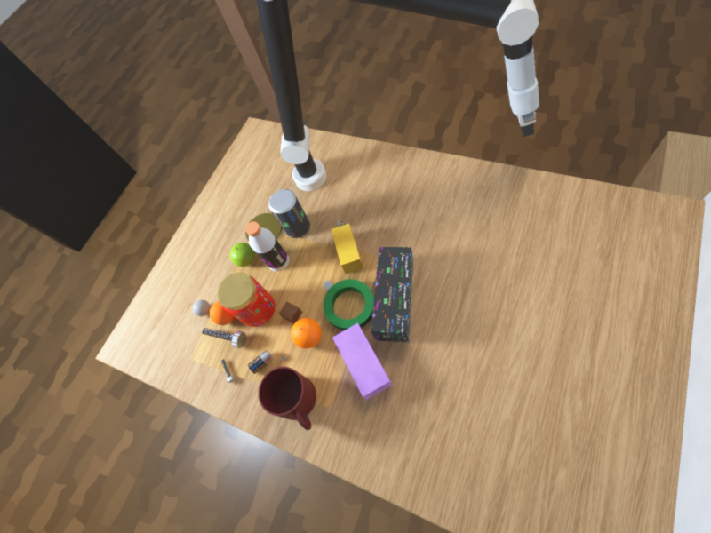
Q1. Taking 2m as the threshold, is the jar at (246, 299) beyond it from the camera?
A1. no

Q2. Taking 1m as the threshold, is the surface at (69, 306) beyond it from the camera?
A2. yes

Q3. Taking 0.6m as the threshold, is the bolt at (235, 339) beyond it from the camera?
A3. yes

